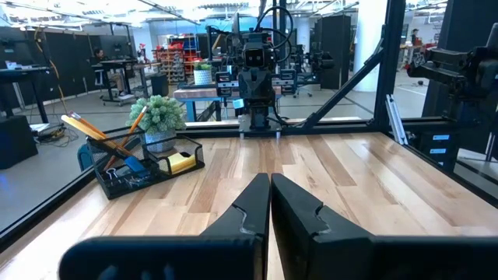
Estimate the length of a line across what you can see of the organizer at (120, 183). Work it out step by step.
True span ~ 13.0 cm
Edge pixels: (138, 127), (155, 183)
Span in the image = sqrt((155 - 138)**2 + (183 - 127)**2) = 59 px
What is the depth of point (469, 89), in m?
0.708
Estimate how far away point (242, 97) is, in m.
0.733
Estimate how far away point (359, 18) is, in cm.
405.1
